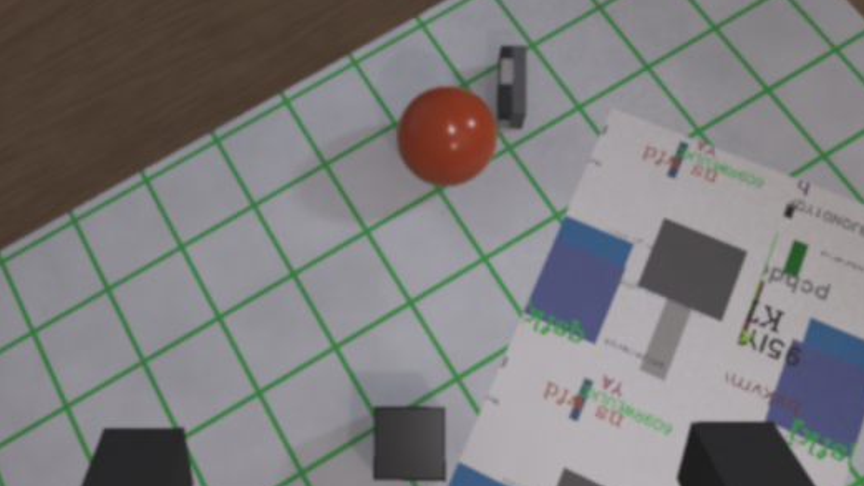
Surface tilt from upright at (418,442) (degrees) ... 90°
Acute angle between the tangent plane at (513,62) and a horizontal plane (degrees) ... 0°
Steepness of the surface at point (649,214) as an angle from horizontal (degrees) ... 0°
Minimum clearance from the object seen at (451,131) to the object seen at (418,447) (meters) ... 0.141 m
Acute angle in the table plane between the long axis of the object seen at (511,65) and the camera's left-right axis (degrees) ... 88°
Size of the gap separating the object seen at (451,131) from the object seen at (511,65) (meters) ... 0.009 m
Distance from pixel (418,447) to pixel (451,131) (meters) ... 0.189 m
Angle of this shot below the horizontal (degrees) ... 74°
